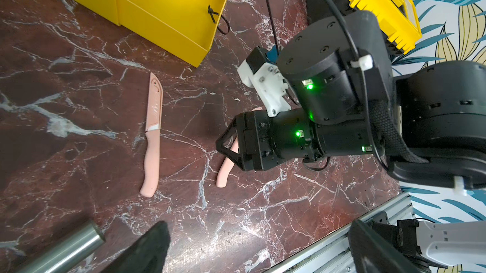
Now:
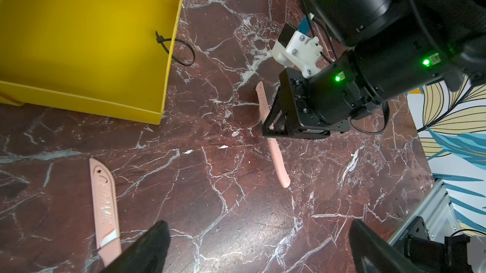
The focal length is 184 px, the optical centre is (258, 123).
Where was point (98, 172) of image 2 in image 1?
[154, 83]
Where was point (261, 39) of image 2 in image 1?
[274, 36]
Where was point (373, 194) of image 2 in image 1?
[346, 178]
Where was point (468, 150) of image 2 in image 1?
hidden
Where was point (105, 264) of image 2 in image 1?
[148, 142]
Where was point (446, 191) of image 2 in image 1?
[410, 202]
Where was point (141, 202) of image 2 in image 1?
[176, 114]
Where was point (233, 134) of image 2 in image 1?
[245, 93]
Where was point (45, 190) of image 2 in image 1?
[120, 83]
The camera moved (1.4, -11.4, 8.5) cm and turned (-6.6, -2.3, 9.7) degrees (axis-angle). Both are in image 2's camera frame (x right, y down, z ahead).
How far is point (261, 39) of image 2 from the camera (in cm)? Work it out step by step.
Same point in image 1: (274, 36)
Lens distortion: small, but non-square pixels can throw off triangulation
Depth by eye ~ 35.6 cm
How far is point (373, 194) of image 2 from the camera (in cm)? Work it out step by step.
Same point in image 1: (346, 178)
Lens distortion: small
Corrected for the turn = (346, 178) rotated by (6.6, 2.3, -9.7) degrees = (359, 141)
Disparity in y = 141 - 194 = -53 px
Pixels from centre = 141 - 123 = 18 px
Depth = (focal length * move down - pixels from centre * move ahead) / disparity = (184 * (-11.4) - 18 * 8.5) / (-53) = (-2097.6 - 153) / (-53) = -2250.6 / (-53) = 42.5 cm
